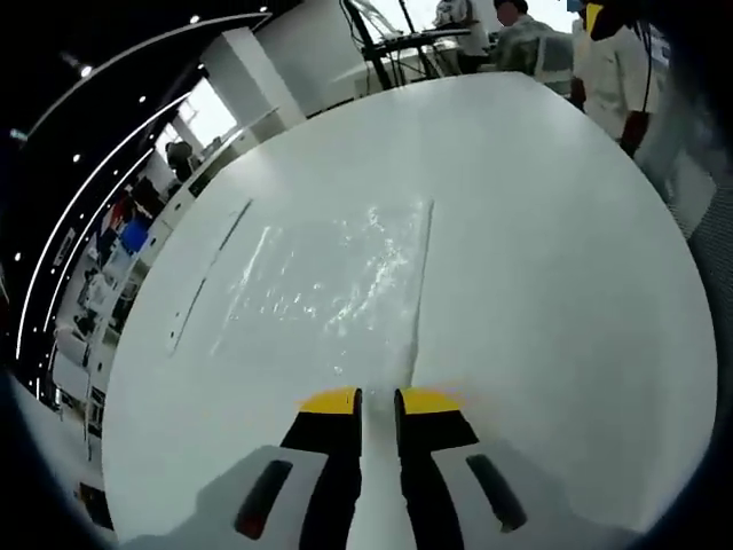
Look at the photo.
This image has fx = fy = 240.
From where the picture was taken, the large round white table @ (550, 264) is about 12.9 centimeters away.
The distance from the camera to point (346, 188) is 27.2 centimeters.
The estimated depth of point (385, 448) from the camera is 10.9 centimeters.
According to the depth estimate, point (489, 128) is 24.2 centimeters from the camera.
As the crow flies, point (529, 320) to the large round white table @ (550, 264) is 4.4 centimeters.
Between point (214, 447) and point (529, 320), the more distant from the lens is point (214, 447).
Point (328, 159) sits 35.1 centimeters from the camera.
